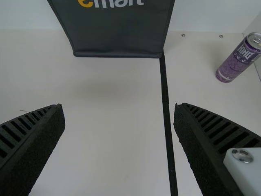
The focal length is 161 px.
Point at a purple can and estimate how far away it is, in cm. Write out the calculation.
Pixel: (238, 58)
Edge pixels: (233, 51), (249, 65)
Span in the image = sqrt((249 - 233)**2 + (65 - 51)**2) = 21 px
Real span ~ 5.4 cm
Distance from the camera = focal length * real span / span in the image = 161 * 5.4 / 21 = 41.4 cm
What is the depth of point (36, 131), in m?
0.081
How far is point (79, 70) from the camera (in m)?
0.515
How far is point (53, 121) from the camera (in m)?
0.097
